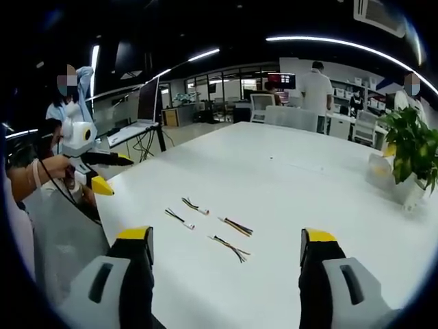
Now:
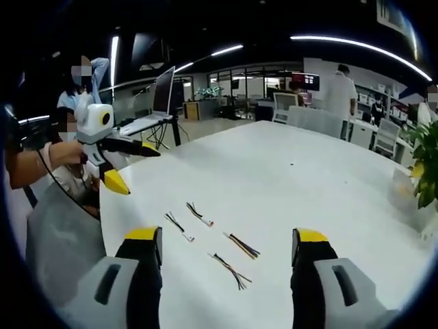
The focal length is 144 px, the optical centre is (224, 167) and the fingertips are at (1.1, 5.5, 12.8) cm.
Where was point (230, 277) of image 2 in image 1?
[231, 253]
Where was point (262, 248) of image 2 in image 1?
[255, 226]
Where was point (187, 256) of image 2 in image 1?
[191, 241]
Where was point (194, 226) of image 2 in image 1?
[193, 216]
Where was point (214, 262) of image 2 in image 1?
[215, 243]
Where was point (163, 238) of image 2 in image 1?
[166, 230]
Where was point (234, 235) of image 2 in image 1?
[228, 219]
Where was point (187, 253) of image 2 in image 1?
[189, 239]
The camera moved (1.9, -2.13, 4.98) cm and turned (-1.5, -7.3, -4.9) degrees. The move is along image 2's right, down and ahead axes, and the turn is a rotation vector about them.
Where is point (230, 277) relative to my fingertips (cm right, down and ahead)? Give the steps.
In image 1: (231, 253)
Lens distortion: too large to triangulate
Estimated depth ≈ 17.7 cm
Right of the camera ≈ 1.0 cm
Down from the camera ≈ 17.4 cm
Offset = (right, down, depth) - fingertips = (1.0, 17.4, 17.7) - (1.1, 5.5, 12.8) = (-0.1, 11.9, 4.9) cm
Between the fingers? no
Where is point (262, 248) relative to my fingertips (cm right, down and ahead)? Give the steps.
In image 1: (255, 226)
Lens distortion: too large to triangulate
Estimated depth ≈ 22.1 cm
Right of the camera ≈ 6.7 cm
Down from the camera ≈ 14.5 cm
Offset = (right, down, depth) - fingertips = (6.7, 14.5, 22.1) - (1.1, 5.5, 12.8) = (5.6, 9.0, 9.3) cm
Between the fingers? no
